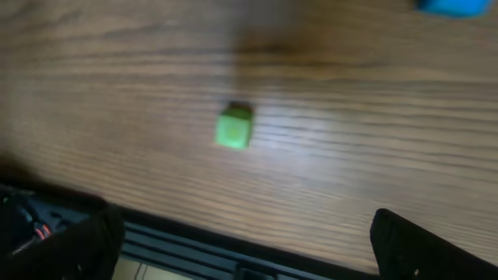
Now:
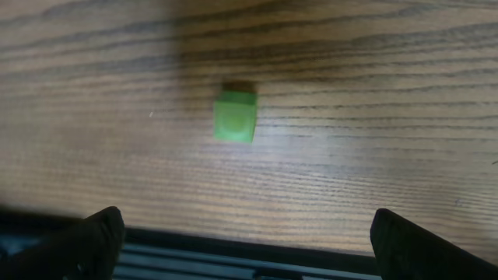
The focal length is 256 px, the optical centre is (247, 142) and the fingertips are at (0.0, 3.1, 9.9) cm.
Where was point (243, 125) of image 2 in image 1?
[239, 136]
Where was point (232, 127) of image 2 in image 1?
[231, 136]
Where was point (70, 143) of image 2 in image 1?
[103, 134]
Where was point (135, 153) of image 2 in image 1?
[152, 148]
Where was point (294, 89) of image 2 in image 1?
[283, 112]
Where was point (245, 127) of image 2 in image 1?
[241, 137]
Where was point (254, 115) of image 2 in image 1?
[249, 129]
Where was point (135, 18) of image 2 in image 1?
[169, 45]
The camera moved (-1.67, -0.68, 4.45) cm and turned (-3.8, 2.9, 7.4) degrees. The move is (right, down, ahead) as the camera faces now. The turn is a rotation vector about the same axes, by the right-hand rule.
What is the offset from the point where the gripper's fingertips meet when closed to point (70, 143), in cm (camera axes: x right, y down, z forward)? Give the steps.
In image 1: (103, 134)
Lens distortion: small
With the camera's turn undone = (103, 134) rotated by (3.8, -2.9, -7.4) degrees = (84, 137)
Shift in x = 84 - 70 = 14 px
Pixels from centre = 84 - 247 = -163 px
Depth = (focal length · move right - pixels from centre · move ahead) / shift = (256 · (-1.67) - (-163) · 4.45) / 14 = (-427.52 - (-725.35)) / 14 = 297.83 / 14 = 21.3 cm
Right of the camera ≈ -15.0 cm
Down from the camera ≈ 0.1 cm
Offset = (right, down, depth) - fingertips = (-15.0, 0.1, 21.3) - (0.0, 3.1, 9.9) = (-15.0, -3.0, 11.4) cm
Between the fingers? no
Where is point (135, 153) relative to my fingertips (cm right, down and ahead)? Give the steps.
In image 1: (152, 148)
Lens distortion: small
With the camera's turn undone = (152, 148) rotated by (3.8, -2.9, -7.4) degrees = (138, 144)
Shift in y = 144 - 153 = -9 px, too small to triangulate
Depth by eye ≈ 21.1 cm
Right of the camera ≈ -9.4 cm
Down from the camera ≈ 0.9 cm
Offset = (right, down, depth) - fingertips = (-9.4, 0.9, 21.1) - (0.0, 3.1, 9.9) = (-9.4, -2.2, 11.2) cm
Between the fingers? no
